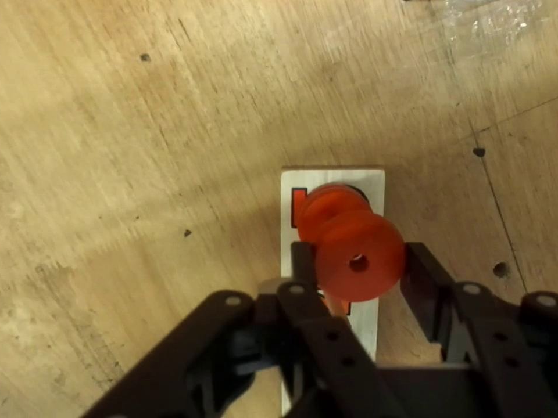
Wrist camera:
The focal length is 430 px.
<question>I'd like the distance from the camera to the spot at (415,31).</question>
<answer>8.3 inches</answer>
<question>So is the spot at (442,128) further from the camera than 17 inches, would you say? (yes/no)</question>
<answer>no</answer>
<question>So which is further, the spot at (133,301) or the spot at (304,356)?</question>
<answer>the spot at (133,301)</answer>
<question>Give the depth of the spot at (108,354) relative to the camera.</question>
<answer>9.8 inches</answer>
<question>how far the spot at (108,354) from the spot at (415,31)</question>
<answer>9.6 inches</answer>
